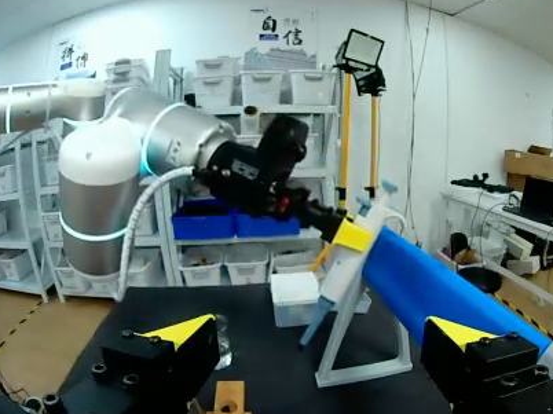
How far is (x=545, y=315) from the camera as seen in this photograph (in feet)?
4.345

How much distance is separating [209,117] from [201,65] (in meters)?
1.730

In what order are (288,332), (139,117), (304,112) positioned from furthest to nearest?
(304,112)
(288,332)
(139,117)

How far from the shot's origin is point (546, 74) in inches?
90.48

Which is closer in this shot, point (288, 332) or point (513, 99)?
point (288, 332)

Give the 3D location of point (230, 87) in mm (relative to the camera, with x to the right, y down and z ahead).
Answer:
(-329, -797, 1822)

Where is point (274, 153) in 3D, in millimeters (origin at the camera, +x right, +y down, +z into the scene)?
(-3, -54, 289)

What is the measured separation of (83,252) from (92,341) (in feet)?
1.310

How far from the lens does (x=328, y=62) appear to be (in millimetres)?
2209

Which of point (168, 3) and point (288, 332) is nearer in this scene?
point (288, 332)

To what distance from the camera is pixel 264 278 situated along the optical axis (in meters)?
2.016

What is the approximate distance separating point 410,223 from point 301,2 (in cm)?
229.4

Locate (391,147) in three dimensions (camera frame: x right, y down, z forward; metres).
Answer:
(0.993, -0.531, 2.370)

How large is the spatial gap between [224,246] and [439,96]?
237.5cm

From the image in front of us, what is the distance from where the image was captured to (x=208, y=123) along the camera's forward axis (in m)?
0.317

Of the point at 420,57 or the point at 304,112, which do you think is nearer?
the point at 304,112

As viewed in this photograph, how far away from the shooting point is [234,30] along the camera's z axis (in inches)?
83.08

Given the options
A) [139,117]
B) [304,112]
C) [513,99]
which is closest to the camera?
[139,117]

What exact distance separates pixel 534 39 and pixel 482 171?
1893mm

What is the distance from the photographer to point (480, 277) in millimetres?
1437

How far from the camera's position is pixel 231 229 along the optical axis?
1.854 meters

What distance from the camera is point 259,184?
0.293m

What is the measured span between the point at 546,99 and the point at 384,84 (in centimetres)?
290.9
